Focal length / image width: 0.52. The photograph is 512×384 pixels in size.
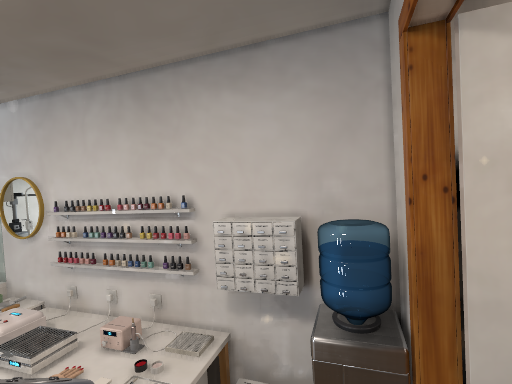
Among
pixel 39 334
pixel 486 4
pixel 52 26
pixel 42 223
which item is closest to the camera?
pixel 486 4

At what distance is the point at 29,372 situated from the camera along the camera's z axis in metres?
1.223

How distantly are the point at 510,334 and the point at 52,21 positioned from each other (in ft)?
6.146

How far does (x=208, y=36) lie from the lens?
1278mm

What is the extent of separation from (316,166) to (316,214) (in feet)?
0.745

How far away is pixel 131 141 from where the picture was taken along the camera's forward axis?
164.6cm

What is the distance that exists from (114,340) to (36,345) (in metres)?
0.351

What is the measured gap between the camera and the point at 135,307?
1.699 meters

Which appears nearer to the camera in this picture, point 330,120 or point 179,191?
point 330,120

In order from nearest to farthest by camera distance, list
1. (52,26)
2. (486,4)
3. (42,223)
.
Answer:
(486,4) < (52,26) < (42,223)

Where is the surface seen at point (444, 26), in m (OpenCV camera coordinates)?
(0.546, -0.479, 0.797)

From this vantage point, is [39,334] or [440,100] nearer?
[440,100]

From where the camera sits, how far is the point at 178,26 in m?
1.185

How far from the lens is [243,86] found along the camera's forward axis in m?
1.395

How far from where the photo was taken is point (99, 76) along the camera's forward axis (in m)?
1.652

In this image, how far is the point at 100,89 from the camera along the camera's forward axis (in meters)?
1.706

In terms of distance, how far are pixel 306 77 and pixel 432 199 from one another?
2.567ft

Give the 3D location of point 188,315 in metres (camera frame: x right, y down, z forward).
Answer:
(-0.386, 0.706, 1.573)

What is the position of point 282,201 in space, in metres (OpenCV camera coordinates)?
(0.131, 0.047, 1.357)

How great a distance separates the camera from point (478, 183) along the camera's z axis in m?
0.747

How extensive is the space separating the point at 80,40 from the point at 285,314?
1615mm

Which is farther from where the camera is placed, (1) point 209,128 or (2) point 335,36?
(1) point 209,128

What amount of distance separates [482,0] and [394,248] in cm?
102.7
